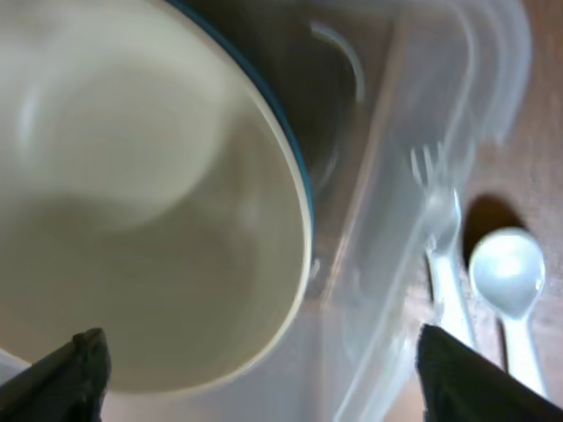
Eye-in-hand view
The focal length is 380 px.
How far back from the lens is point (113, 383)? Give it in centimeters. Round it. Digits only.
16
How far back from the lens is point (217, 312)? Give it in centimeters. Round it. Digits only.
18
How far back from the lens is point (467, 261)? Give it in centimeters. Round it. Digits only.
20
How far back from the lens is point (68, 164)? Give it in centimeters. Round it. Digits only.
20
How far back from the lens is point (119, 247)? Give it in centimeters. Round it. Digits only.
20
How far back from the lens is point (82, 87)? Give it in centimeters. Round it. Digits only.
18
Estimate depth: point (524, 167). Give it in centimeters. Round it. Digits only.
18
